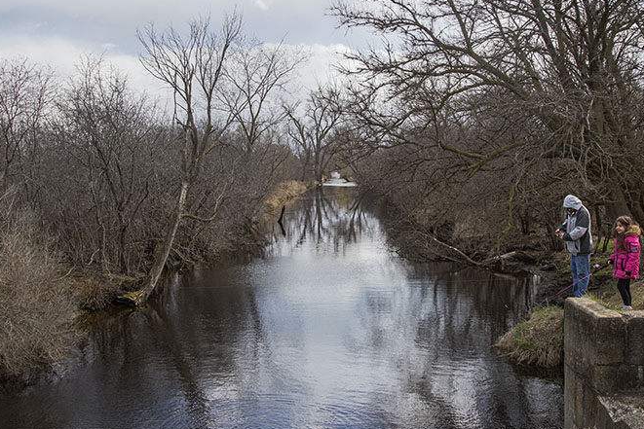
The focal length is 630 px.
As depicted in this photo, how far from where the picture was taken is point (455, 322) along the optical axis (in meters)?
14.4

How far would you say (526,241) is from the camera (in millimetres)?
20923

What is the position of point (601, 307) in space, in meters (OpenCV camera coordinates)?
(2.89, 0.96, 6.56)

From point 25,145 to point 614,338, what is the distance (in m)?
21.2

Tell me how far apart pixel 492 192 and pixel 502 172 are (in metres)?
0.50

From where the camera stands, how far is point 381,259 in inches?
920

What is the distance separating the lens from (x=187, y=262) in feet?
73.8

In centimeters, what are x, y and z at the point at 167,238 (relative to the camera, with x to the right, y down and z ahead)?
(-473, 73, 1930)

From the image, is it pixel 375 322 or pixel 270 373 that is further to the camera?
pixel 375 322

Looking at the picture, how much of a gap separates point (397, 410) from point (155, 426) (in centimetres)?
359

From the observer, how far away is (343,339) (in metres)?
13.3

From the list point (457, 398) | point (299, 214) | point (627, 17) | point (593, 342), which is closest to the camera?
point (593, 342)

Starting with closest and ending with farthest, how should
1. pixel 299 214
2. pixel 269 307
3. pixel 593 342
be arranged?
pixel 593 342
pixel 269 307
pixel 299 214

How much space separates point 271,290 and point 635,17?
1166cm

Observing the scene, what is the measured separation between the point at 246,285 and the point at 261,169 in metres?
17.5

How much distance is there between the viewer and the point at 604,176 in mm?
12369

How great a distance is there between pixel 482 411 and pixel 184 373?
5.37 metres

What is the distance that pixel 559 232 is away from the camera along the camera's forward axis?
9.53 metres

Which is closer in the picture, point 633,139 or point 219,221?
point 633,139

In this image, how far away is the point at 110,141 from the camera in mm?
18947

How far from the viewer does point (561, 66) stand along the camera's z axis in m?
13.2

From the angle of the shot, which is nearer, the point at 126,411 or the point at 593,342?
the point at 593,342

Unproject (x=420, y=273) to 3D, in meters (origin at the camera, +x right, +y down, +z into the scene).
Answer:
(3.13, 1.87, 20.11)
